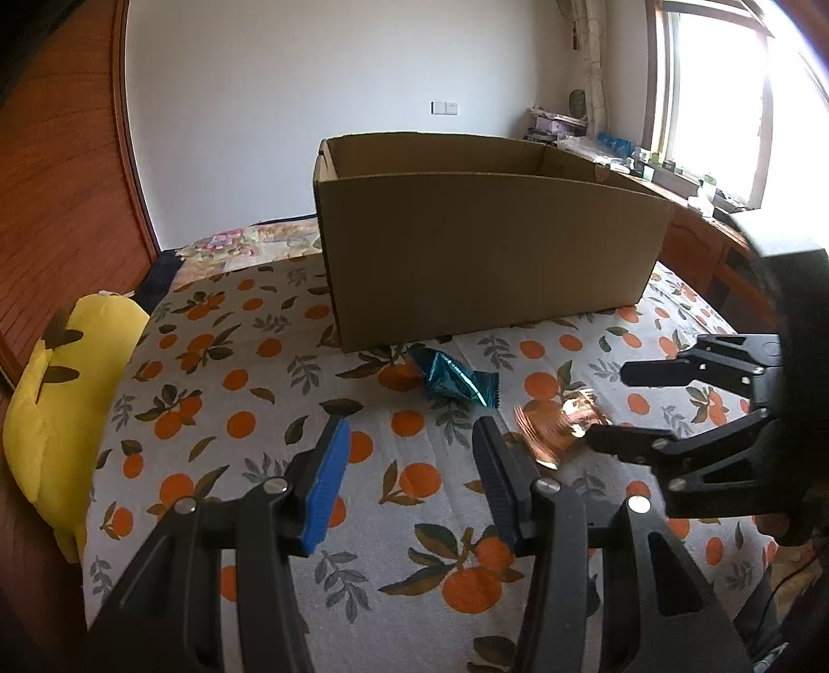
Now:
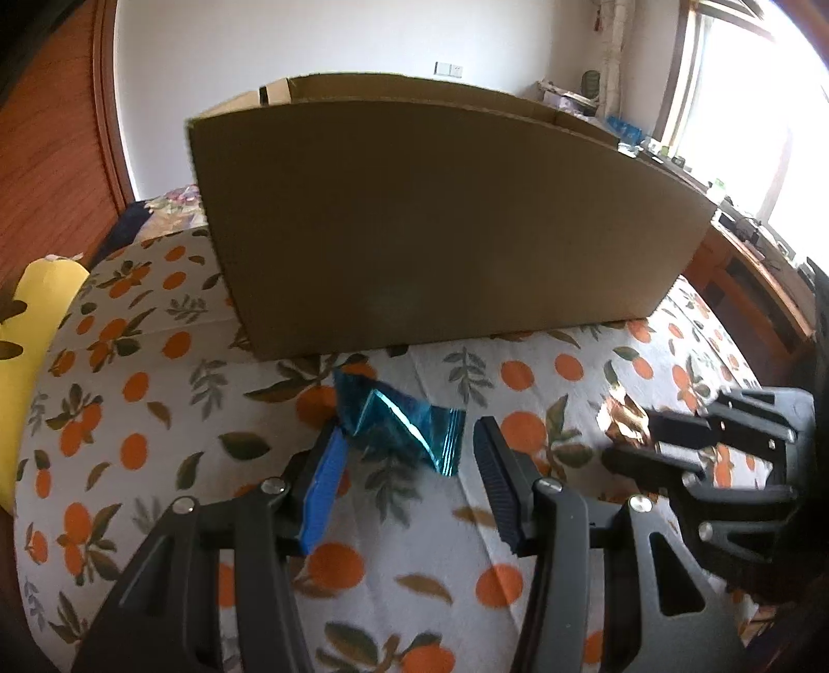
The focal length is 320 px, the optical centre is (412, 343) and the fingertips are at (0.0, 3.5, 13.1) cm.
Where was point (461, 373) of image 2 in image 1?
[491, 350]
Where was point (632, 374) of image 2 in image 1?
[623, 345]
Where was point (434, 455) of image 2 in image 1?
[482, 397]
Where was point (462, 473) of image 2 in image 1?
[502, 412]
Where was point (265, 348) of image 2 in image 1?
[351, 343]
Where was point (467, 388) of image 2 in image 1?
[497, 359]
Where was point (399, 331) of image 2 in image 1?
[443, 326]
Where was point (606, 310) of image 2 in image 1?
[598, 301]
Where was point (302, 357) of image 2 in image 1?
[377, 348]
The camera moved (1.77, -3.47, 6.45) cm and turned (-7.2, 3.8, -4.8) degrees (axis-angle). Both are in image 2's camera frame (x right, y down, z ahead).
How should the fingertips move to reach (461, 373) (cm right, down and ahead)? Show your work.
Match in image 1: (491, 350)
Lens distortion: small
Without the rotation = (491, 350) rotated by (7.2, -3.8, 4.8) degrees = (470, 316)
Parallax in y = 316 − 373 = -57 px
Pixels from centre = 316 − 343 = -27 px
Depth = (focal length × move down − pixels from centre × move ahead) / parallax = (320 × (-3.47) − (-27) × 6.45) / (-57) = (-1110.4 − (-174.15)) / (-57) = -936.25 / (-57) = 16.4 cm
Right of the camera = (x − centre x) × depth / focal length = (461 − 412) × 16.4 / 320 = 2.5 cm
Down from the camera = (y − centre y) × depth / focal length = (373 − 343) × 16.4 / 320 = 1.5 cm
From the fingertips = (right, down, depth) − fingertips = (2.5, 1.5, 16.4) − (0.0, 3.5, 13.1) = (2.5, -2.0, 3.3) cm
Would closing now pinch that exact spot? no
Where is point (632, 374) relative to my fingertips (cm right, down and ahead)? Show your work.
Match in image 1: (623, 345)
Lens distortion: noticeable, but triangulation still works here
Without the rotation = (623, 345) rotated by (7.2, -3.8, 4.8) degrees = (595, 322)
Parallax in y = 322 − 374 = -52 px
Pixels from centre = 322 − 343 = -21 px
Depth = (focal length × move down − pixels from centre × move ahead) / parallax = (320 × (-3.47) − (-21) × 6.45) / (-52) = (-1110.4 − (-135.45)) / (-52) = -974.95 / (-52) = 18.7 cm
Right of the camera ≈ 15.7 cm
Down from the camera ≈ 2.2 cm
From the fingertips = (right, down, depth) − fingertips = (15.7, 2.2, 18.7) − (0.0, 3.5, 13.1) = (15.7, -1.3, 5.6) cm
Would closing now pinch that exact spot? no
